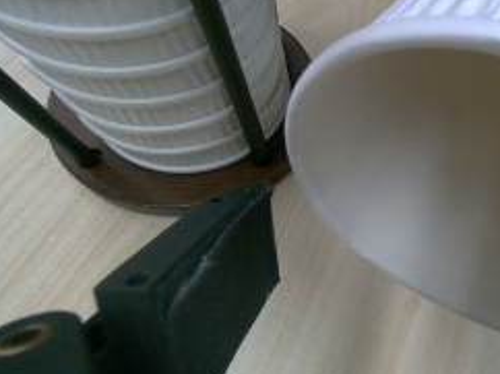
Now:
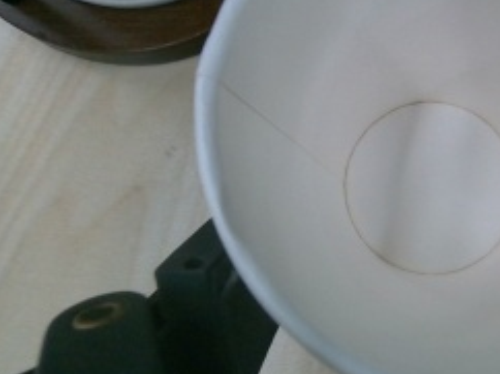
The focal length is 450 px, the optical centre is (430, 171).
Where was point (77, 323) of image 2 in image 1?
on the gripper
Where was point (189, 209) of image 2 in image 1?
hidden
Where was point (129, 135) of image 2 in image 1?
hidden
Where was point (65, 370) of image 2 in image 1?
on the gripper
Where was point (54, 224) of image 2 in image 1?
hidden
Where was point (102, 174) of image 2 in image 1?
hidden
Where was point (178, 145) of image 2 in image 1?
hidden
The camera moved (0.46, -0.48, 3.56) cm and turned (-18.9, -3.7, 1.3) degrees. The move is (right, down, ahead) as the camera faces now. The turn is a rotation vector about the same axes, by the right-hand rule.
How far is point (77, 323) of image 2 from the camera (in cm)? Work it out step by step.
In image 1: it moves with the camera, so can't triangulate
Estimated depth ≈ 5.9 cm
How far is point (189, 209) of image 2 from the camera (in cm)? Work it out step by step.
In image 1: hidden, so can't triangulate
Estimated depth ≈ 14.2 cm
